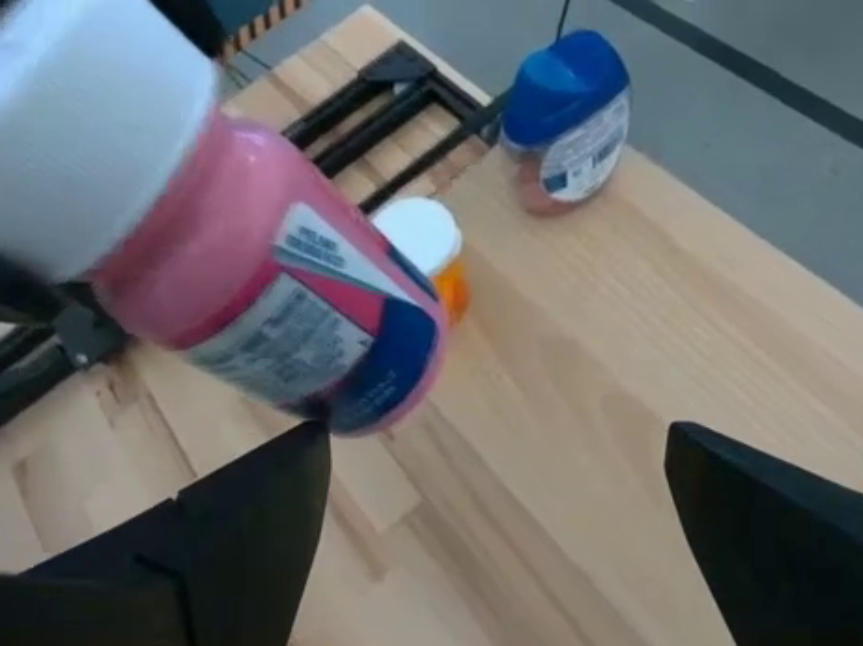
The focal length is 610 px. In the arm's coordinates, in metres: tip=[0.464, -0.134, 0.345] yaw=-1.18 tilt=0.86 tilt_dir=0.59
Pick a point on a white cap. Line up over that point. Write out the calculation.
White cap: at (424, 247)
Spot straight below the gripper: (564, 573)
Error right in the picture ~ -0.050 m
Error up in the picture ~ 0.138 m
Picture right, in the arm's axes = (cos(yaw), sin(yaw)) = (cos(-1.18), sin(-1.18)) = (0.381, -0.925)
Picture up, in the arm's axes = (-sin(yaw), cos(yaw)) = (0.925, 0.381)
Move = error right * picture right + error up * picture up = -0.050 * (0.381, -0.925) + 0.138 * (0.925, 0.381) = (0.109, 0.099) m
New position = tip + move = (0.464, -0.134) + (0.109, 0.099) = (0.573, -0.035) m
Length of the move = sqrt(0.109**2 + 0.099**2) = 0.147 m
Lined up already (within 0.02 m)? 0.147 >= 0.02, so no
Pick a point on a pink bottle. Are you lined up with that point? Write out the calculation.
Pink bottle: at (256, 280)
Spot straight below the gripper: (564, 573)
Error right in the picture ~ -0.026 m
Error up in the picture ~ 0.010 m
Picture right, in the arm's axes = (cos(yaw), sin(yaw)) = (cos(-1.18), sin(-1.18)) = (0.381, -0.925)
Picture up, in the arm's axes = (-sin(yaw), cos(yaw)) = (0.925, 0.381)
Move = error right * picture right + error up * picture up = -0.026 * (0.381, -0.925) + 0.010 * (0.925, 0.381) = (-0.001, 0.028) m
New position = tip + move = (0.464, -0.134) + (-0.001, 0.028) = (0.463, -0.106) m
Length of the move = sqrt((-0.001)**2 + 0.028**2) = 0.028 m
Lined up (within 0.02 m)? 0.028 >= 0.02, so no
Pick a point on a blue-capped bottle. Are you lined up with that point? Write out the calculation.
Blue-capped bottle: at (565, 120)
Spot straight below the gripper: (564, 573)
Error right in the picture ~ 0.022 m
Error up in the picture ~ 0.197 m
Picture right, in the arm's axes = (cos(yaw), sin(yaw)) = (cos(-1.18), sin(-1.18)) = (0.381, -0.925)
Picture up, in the arm's axes = (-sin(yaw), cos(yaw)) = (0.925, 0.381)
Move = error right * picture right + error up * picture up = 0.022 * (0.381, -0.925) + 0.197 * (0.925, 0.381) = (0.191, 0.055) m
New position = tip + move = (0.464, -0.134) + (0.191, 0.055) = (0.655, -0.079) m
Length of the move = sqrt(0.191**2 + 0.055**2) = 0.199 m
Lined up (within 0.02 m)? 0.199 >= 0.02, so no
